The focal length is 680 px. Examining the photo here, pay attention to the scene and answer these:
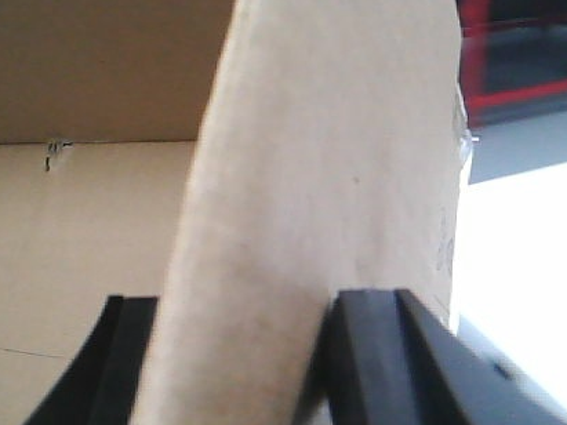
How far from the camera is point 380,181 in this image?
0.483ft

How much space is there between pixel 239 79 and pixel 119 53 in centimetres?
23.5

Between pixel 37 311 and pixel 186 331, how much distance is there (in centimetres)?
32.4

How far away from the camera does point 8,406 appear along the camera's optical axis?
1.168 feet

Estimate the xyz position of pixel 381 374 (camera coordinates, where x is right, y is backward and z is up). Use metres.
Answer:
(0.012, -0.089, -0.020)

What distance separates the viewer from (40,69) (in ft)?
1.045

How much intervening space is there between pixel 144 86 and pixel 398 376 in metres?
0.269

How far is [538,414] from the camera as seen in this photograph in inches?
3.09

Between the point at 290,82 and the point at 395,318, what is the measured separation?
0.037 meters

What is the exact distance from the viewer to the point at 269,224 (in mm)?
87

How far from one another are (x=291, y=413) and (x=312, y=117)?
42mm

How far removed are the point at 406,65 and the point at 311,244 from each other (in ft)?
0.256

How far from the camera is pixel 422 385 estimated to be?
9.0 centimetres

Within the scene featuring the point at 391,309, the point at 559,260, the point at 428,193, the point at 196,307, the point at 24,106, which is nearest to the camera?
the point at 196,307

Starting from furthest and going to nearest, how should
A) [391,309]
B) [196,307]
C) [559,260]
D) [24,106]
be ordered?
[559,260] > [24,106] > [391,309] > [196,307]

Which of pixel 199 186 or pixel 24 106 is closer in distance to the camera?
pixel 199 186

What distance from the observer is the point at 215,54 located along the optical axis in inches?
13.39

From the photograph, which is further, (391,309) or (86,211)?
(86,211)

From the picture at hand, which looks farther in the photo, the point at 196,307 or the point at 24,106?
the point at 24,106

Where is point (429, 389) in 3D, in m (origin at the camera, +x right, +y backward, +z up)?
(0.018, -0.088, -0.022)

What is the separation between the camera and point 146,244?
0.373 metres

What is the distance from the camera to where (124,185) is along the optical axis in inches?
15.44

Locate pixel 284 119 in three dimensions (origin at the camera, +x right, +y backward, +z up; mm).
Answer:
(0, -91, 12)
